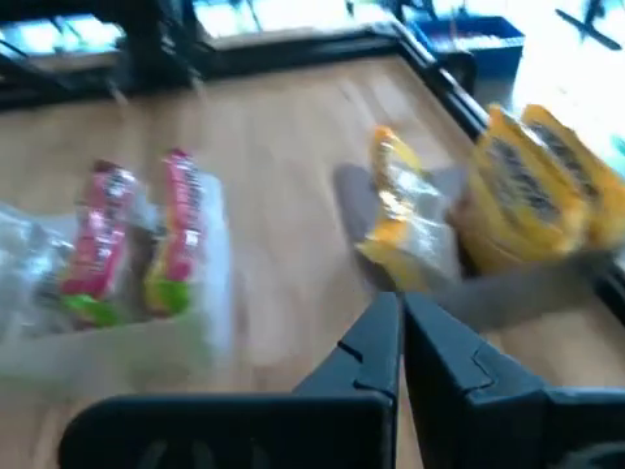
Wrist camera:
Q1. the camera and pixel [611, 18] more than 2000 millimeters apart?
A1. yes

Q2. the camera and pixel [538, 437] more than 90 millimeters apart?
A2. no

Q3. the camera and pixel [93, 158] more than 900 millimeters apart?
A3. no

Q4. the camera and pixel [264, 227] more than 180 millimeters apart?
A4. yes

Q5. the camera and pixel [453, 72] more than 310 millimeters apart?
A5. yes

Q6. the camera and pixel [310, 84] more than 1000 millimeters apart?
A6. no

